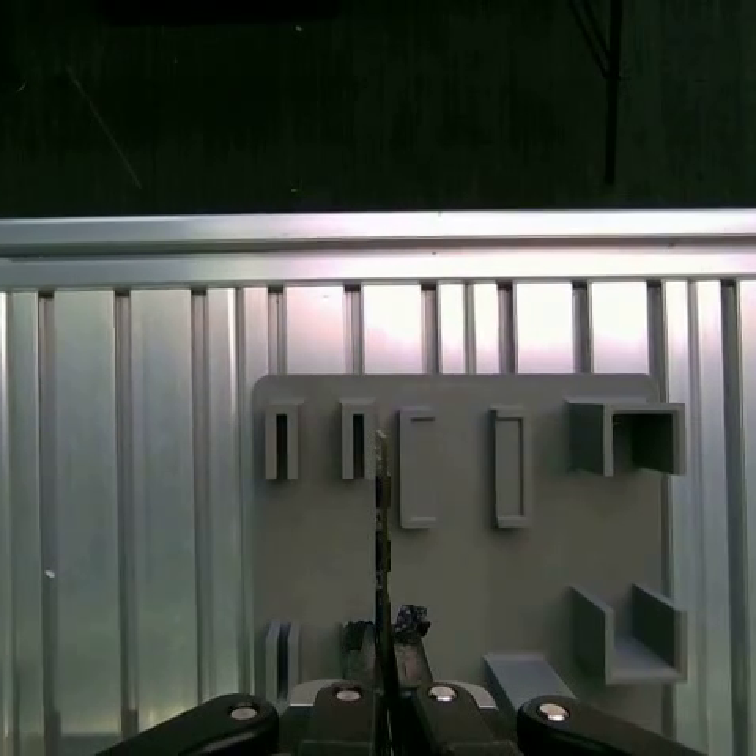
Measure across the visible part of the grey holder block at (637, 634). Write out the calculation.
Physical size ≈ 5.2 cm
Opposite edges: (572, 636), (685, 633)
Size in pixels = √((685 − 572)² + (636 − 633)²) = 113 px
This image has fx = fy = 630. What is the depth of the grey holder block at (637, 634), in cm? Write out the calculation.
Depth = focal length × physical size ÷ size in pixels = 630 × 5.2 ÷ 113 = 29.0 cm
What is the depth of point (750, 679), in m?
0.320
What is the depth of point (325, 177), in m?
1.131
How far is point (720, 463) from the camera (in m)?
0.324
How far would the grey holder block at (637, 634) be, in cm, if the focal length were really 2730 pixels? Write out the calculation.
Depth = focal length × physical size ÷ size in pixels = 2730 × 5.2 ÷ 113 = 125.6 cm
